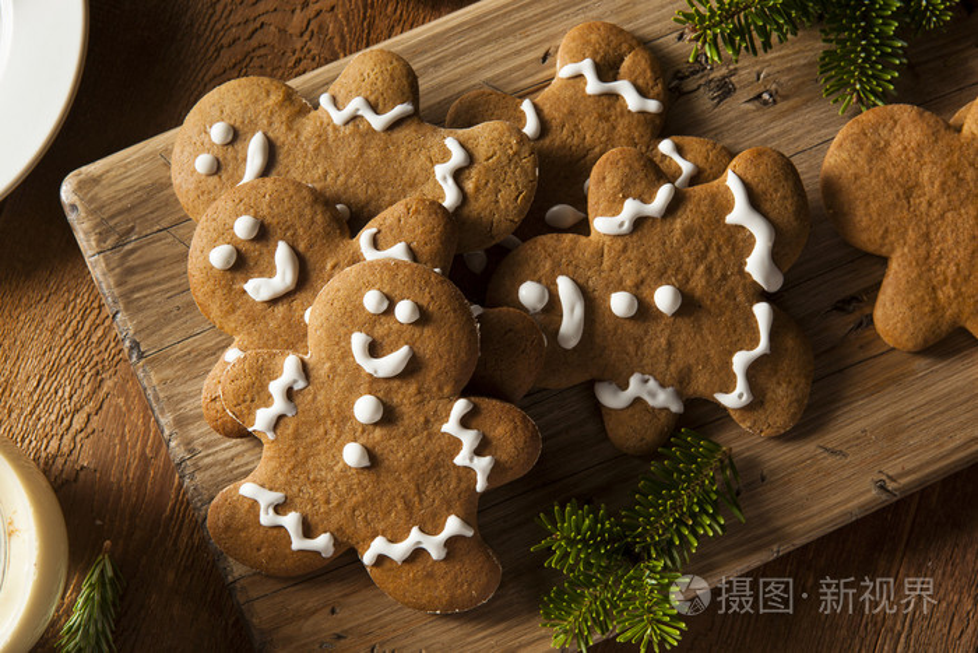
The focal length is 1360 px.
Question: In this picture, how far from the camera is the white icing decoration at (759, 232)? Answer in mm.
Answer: 367mm

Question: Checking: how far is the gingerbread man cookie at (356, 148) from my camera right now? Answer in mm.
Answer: 377mm

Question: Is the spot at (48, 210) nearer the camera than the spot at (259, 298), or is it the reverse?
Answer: the spot at (259, 298)

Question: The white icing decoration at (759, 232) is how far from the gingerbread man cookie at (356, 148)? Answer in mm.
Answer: 113mm

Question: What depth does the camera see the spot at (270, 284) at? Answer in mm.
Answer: 363mm

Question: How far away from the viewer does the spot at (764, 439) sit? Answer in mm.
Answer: 388mm

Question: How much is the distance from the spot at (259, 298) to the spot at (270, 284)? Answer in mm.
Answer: 5mm

